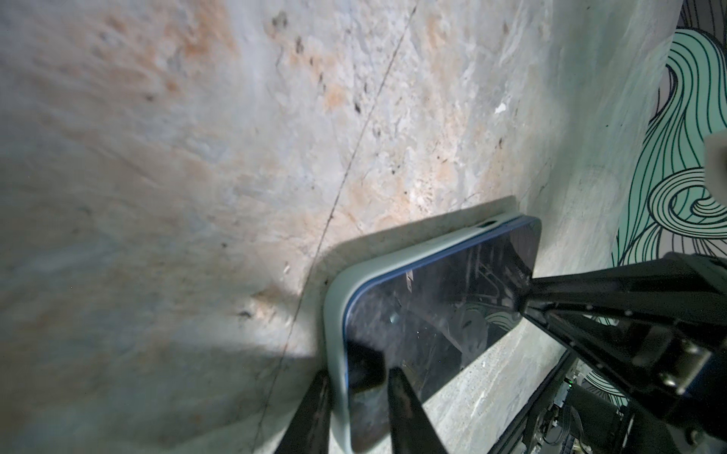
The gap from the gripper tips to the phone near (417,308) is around 34 mm.
